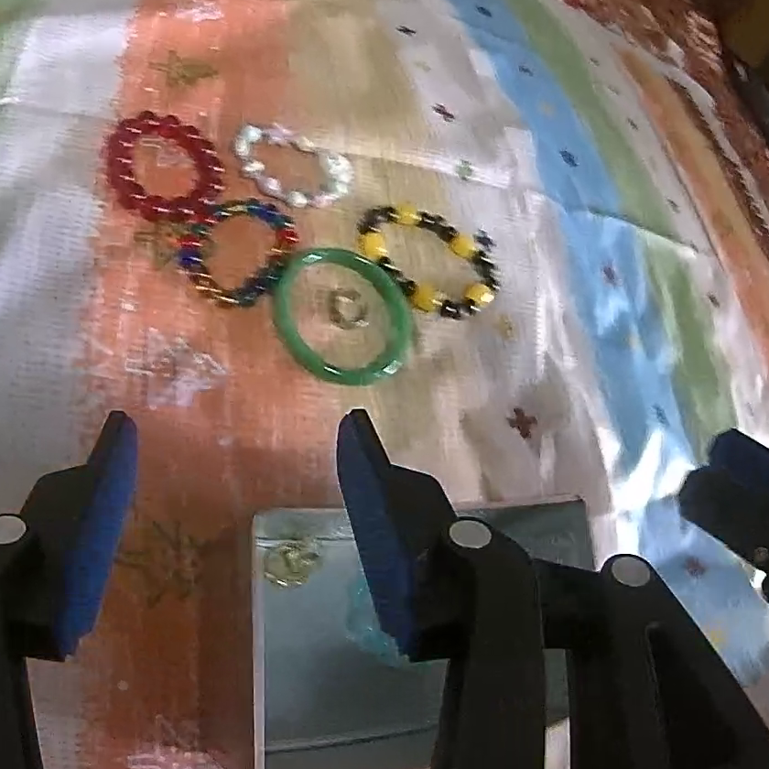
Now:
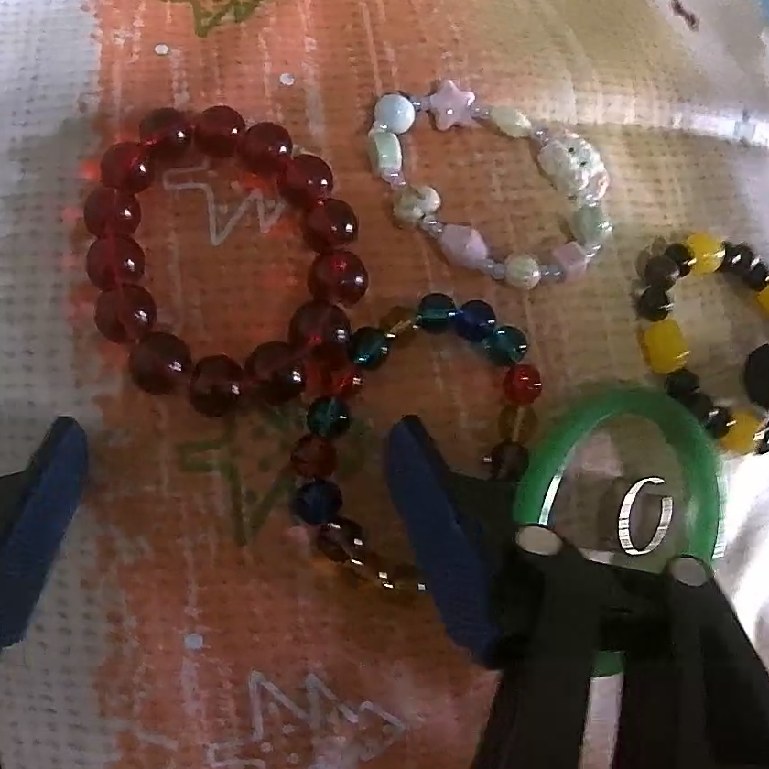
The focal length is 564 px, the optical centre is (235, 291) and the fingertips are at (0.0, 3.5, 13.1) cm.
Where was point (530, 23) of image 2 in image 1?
[331, 106]
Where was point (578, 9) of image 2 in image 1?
[363, 103]
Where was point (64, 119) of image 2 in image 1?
[101, 106]
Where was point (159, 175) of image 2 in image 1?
[140, 138]
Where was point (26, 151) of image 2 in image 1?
[81, 114]
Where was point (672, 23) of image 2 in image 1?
[428, 115]
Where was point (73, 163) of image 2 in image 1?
[103, 124]
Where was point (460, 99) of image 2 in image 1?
[282, 133]
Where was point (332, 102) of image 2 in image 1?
[222, 125]
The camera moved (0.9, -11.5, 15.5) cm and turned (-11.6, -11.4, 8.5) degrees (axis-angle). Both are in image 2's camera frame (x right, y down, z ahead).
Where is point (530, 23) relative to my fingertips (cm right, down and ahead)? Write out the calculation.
Match in image 1: (331, 106)
Lens distortion: too large to triangulate
Estimated depth ≈ 15.5 cm
Right of the camera ≈ 9.9 cm
Down from the camera ≈ -9.0 cm
Offset = (right, down, depth) - fingertips = (9.9, -9.0, 15.5) - (0.0, 3.5, 13.1) = (9.9, -12.5, 2.4) cm
Would the fingertips close on that exact spot? no
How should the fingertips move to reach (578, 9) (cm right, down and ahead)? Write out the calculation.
Match in image 1: (363, 103)
Lens distortion: too large to triangulate
Estimated depth ≈ 15.8 cm
Right of the camera ≈ 12.4 cm
Down from the camera ≈ -10.2 cm
Offset = (right, down, depth) - fingertips = (12.4, -10.2, 15.8) - (0.0, 3.5, 13.1) = (12.4, -13.7, 2.7) cm
Would the fingertips close on that exact spot? no
